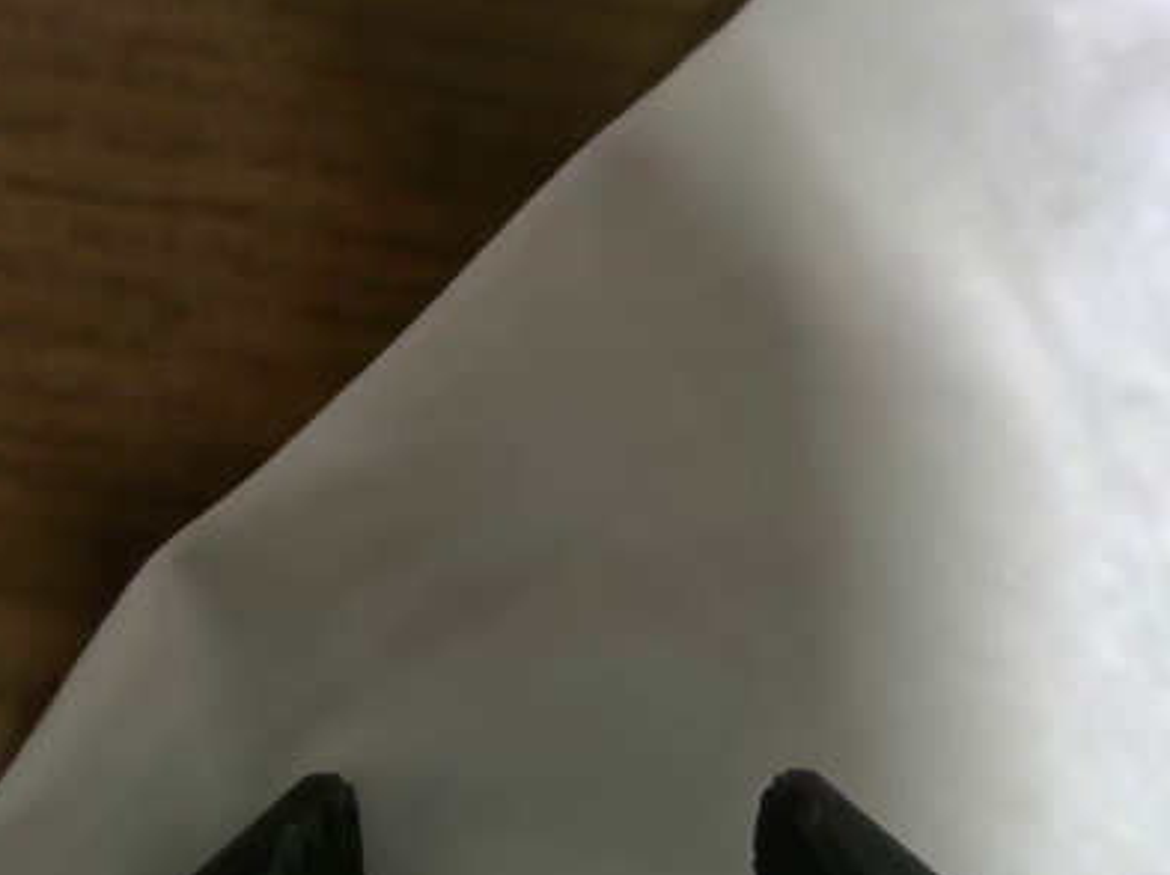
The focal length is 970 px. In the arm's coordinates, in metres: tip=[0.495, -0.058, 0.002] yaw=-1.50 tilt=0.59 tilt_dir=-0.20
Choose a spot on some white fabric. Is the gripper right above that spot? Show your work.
White fabric: at (921, 459)
Where the gripper would land: (538, 802)
Error right in the picture ≈ 0.044 m
Error up in the picture ≈ 0.039 m
Picture right, in the arm's axes = (cos(yaw), sin(yaw)) = (cos(-1.50), sin(-1.50)) = (0.071, -0.997)
Picture up, in the arm's axes = (-sin(yaw), cos(yaw)) = (0.997, 0.071)
Move = error right × picture right + error up × picture up = 0.044 × (0.071, -0.997) + 0.039 × (0.997, 0.071) = (0.042, -0.041) m
New position = tip + move = (0.495, -0.058) + (0.042, -0.041) = (0.537, -0.099) m
Distance to move = √(0.042² + (-0.041)²) = 0.059 m
Lined up (within 0.02 m)? 0.059 ≥ 0.02, so no
